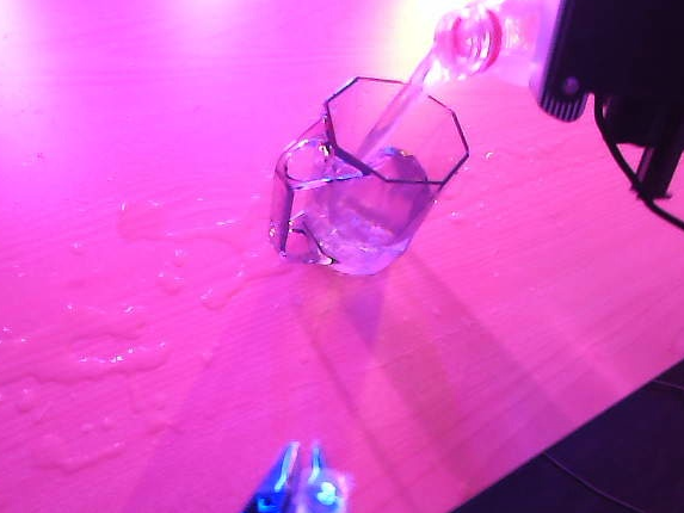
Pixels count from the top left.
what is distance of the surface at (294,150) to the camera
Report lengths in centimetres. Tell me briefly. Answer: Roughly 28 cm.
The surface at (174,406) and the surface at (184,258): distance in centimetres? Tell me briefly. Answer: About 9 cm, straight-line.
Give me the depth of the surface at (140,92). Report lengths in centimetres. Tell me briefly. Answer: It's roughly 40 cm from the lens.
The surface at (160,473) is how far from the camera in centimetres? Tell me briefly. Answer: Maybe 26 cm.
